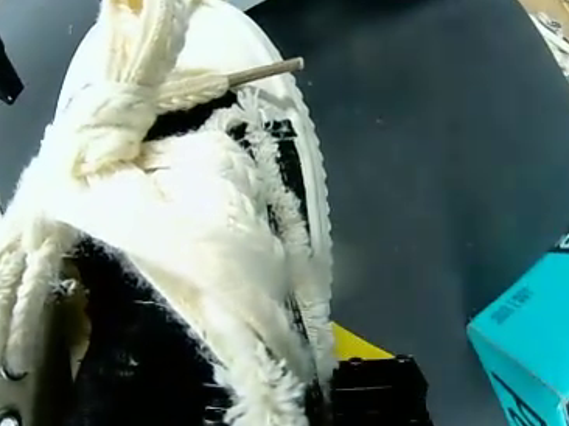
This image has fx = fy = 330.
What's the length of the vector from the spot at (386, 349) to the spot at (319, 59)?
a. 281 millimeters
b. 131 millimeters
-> a
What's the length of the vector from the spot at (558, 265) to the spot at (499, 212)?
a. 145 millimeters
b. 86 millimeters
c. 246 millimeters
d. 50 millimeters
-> b
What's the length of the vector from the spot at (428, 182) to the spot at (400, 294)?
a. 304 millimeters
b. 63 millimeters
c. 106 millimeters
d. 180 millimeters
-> c
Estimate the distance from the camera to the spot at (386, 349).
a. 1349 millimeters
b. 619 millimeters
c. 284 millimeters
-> c
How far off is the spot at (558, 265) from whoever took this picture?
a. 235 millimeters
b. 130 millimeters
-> a
